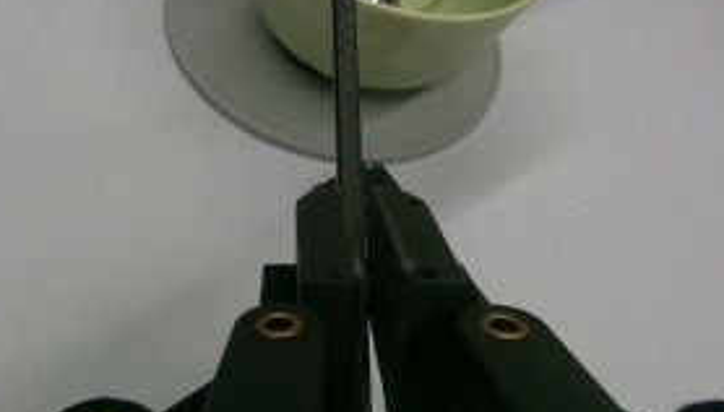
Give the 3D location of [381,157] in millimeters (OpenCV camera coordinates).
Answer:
(7, -19, 229)

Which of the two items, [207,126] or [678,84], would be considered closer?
[207,126]

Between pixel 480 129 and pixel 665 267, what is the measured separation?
0.307 feet

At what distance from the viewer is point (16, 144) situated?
19.4cm

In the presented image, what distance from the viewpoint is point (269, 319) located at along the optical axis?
73 millimetres

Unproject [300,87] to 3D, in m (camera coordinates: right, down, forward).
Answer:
(-0.026, -0.050, 0.235)

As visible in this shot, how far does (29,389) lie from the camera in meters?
0.16

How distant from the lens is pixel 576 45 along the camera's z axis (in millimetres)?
305

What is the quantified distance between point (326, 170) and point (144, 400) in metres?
0.11

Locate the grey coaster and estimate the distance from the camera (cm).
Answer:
[238, 50], 23.7 cm

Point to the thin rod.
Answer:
[342, 40]

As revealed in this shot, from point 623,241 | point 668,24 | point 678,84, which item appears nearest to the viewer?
point 623,241

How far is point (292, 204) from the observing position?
8.34 inches

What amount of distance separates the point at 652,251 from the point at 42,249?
0.24 metres

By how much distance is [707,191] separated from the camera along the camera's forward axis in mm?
274

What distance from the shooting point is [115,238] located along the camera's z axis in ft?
0.61

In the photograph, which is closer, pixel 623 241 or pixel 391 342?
pixel 391 342

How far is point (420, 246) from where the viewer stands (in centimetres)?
8.6

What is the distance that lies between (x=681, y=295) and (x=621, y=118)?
90mm
